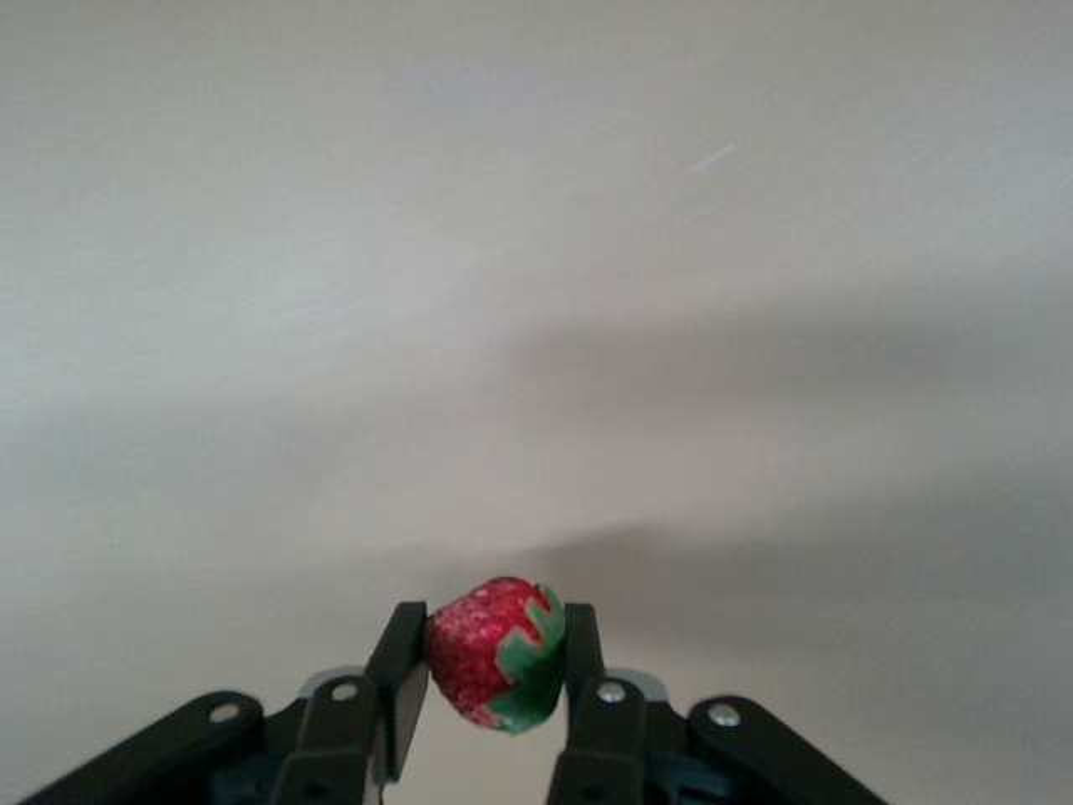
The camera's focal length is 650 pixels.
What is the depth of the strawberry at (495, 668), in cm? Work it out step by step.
Actual size ≈ 3.1 cm
Edges: (495, 579), (495, 728)
Apparent size = 728 − 579 = 149 px
Distance = focal length × actual size / apparent size = 650 × 3.1 / 149 = 13.5 cm
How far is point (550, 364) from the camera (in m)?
0.194
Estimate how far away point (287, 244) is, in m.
0.198
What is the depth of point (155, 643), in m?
0.226
